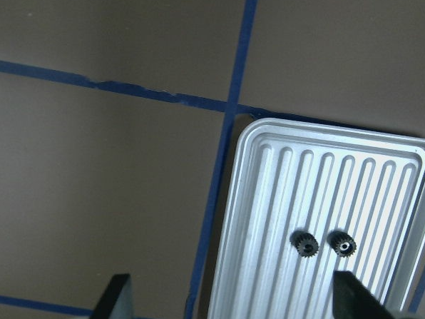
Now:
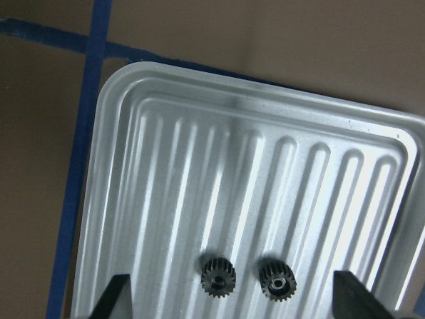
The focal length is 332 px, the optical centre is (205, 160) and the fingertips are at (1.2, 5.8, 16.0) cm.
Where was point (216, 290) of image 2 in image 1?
[307, 253]
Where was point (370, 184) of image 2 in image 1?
[400, 181]
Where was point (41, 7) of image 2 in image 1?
[198, 85]
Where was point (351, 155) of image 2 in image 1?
[388, 164]
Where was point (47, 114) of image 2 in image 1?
[199, 150]
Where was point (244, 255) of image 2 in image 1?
[321, 230]
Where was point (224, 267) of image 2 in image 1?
[310, 239]
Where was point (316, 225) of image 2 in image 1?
[366, 208]
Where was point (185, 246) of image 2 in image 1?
[284, 227]
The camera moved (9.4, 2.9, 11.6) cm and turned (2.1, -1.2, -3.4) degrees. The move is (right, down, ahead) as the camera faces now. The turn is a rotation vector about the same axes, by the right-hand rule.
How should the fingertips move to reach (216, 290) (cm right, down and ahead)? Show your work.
Match in image 1: (307, 253)
Lens distortion: small
With the camera's turn undone = (307, 253) rotated by (-2.1, 1.2, 3.4) degrees = (310, 273)
Shift in x = 310 - 216 = 94 px
Pixels from centre = 310 - 205 = 105 px
Depth = (focal length * move right - pixels from centre * move ahead) / shift = (332 * 9.4 - 105 * 11.6) / 94 = (3120.8 - 1218) / 94 = 1902.8 / 94 = 20.2 cm
Right of the camera = (x - centre x) * depth / focal length = (216 - 205) * 20.2 / 332 = 0.7 cm
Down from the camera = (y - centre y) * depth / focal length = (290 - 160) * 20.2 / 332 = 7.9 cm
Offset = (right, down, depth) - fingertips = (0.7, 7.9, 20.2) - (1.2, 5.8, 16.0) = (-0.5, 2.1, 4.2) cm
Would closing now pinch that exact spot? no
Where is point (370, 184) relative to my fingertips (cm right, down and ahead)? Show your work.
Match in image 1: (400, 181)
Lens distortion: small
With the camera's turn undone = (400, 181) rotated by (-2.1, 1.2, 3.4) degrees = (408, 206)
Shift in x = 408 - 370 = 38 px
Pixels from centre = 408 - 205 = 203 px
Depth = (focal length * move right - pixels from centre * move ahead) / shift = (332 * 9.4 - 203 * 11.6) / 38 = (3120.8 - 2354.8) / 38 = 766 / 38 = 20.2 cm
Right of the camera = (x - centre x) * depth / focal length = (370 - 205) * 20.2 / 332 = 10.0 cm
Down from the camera = (y - centre y) * depth / focal length = (184 - 160) * 20.2 / 332 = 1.5 cm
Offset = (right, down, depth) - fingertips = (10.0, 1.5, 20.2) - (1.2, 5.8, 16.0) = (8.8, -4.3, 4.2) cm
Would closing now pinch that exact spot? no
